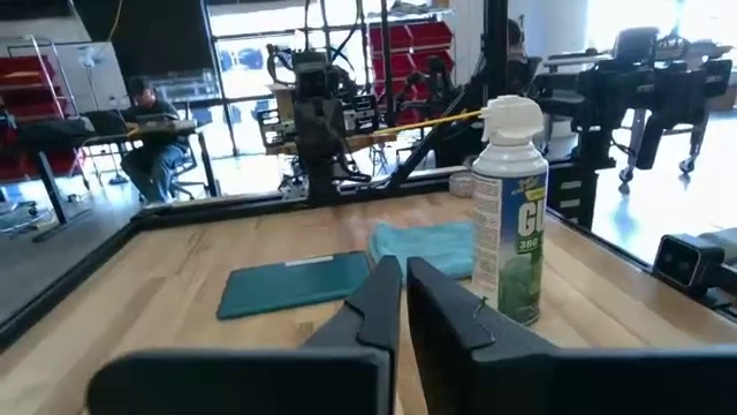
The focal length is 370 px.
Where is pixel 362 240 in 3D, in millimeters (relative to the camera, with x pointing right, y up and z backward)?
(-14, -47, -590)

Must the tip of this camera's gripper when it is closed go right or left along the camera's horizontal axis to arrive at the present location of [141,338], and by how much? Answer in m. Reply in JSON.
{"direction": "left", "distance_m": 0.264}

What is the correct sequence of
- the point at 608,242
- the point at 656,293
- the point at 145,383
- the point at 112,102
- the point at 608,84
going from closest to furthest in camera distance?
the point at 145,383 < the point at 656,293 < the point at 608,242 < the point at 608,84 < the point at 112,102

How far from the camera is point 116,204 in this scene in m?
3.869

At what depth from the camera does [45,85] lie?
139.51 inches

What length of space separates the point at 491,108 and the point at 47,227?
431.8cm

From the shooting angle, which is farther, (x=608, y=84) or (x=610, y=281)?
(x=608, y=84)

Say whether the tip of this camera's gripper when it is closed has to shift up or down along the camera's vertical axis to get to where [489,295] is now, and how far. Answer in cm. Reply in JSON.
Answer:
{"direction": "down", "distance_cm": 6.6}

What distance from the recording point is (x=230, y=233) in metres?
0.671

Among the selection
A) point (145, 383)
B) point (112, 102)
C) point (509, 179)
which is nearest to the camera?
point (145, 383)

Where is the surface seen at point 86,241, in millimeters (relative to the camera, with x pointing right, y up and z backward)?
(-2358, -257, -3060)

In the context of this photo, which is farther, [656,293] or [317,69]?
[317,69]

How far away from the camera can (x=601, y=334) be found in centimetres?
33.4

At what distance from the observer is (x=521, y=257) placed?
34.9 cm

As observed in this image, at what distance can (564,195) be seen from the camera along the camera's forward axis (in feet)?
2.693

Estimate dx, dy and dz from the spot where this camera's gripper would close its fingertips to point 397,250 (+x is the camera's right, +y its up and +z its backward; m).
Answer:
(0.026, -0.036, -0.404)

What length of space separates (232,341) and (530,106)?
37.2cm

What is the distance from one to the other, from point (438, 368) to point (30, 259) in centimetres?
382.2

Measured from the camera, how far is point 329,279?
0.486 metres

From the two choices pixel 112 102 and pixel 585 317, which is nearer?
pixel 585 317

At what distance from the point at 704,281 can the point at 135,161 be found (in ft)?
12.867

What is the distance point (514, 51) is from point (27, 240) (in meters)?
4.141

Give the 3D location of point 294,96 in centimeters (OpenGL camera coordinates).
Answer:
(-11.7, 17.3, -56.5)

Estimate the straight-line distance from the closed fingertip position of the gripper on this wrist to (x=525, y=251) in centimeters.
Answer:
27.4

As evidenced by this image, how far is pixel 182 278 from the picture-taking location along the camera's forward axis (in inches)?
21.08

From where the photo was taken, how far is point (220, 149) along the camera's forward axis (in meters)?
3.700

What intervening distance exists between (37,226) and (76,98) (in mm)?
1256
